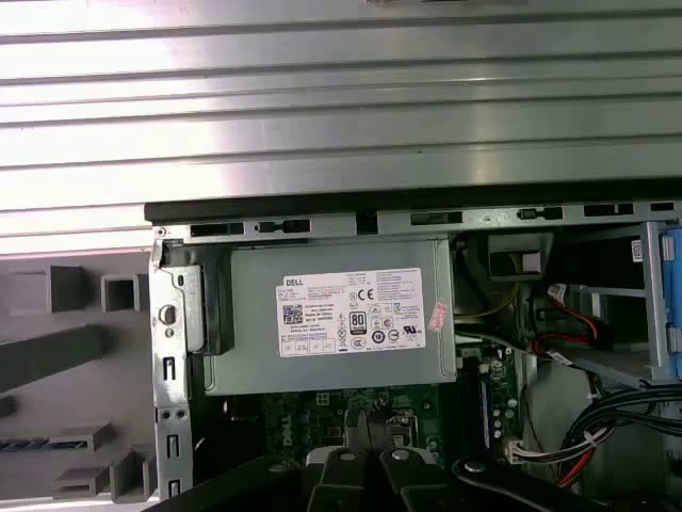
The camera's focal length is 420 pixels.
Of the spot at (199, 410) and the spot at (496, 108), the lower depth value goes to the spot at (199, 410).
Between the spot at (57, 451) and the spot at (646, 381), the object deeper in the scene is the spot at (57, 451).
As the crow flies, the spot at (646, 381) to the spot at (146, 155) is 16.1 inches.
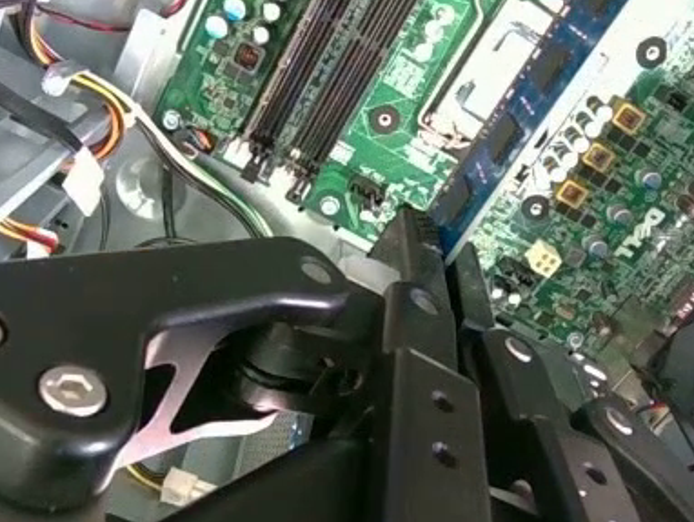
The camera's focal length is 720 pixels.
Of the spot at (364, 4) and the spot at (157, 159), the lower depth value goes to the spot at (364, 4).
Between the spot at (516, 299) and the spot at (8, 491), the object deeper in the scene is the spot at (516, 299).
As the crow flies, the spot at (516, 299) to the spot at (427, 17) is 5.1 inches.
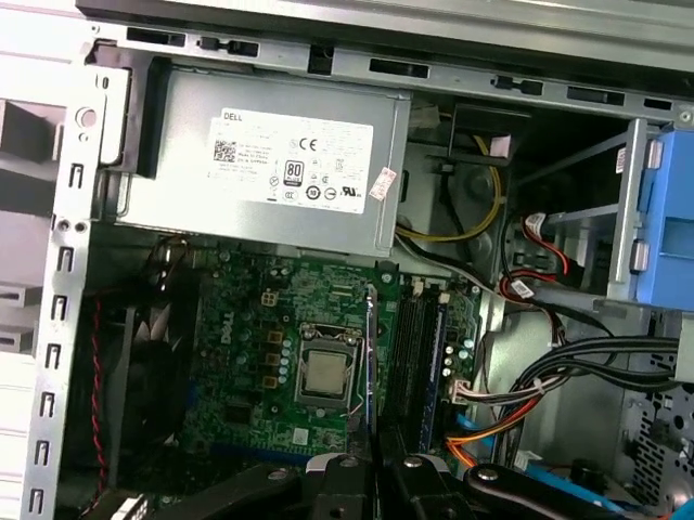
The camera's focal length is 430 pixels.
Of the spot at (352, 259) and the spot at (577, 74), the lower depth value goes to the spot at (577, 74).
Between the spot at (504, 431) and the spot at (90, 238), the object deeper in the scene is the spot at (504, 431).
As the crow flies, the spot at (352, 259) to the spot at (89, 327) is 8.0 inches.
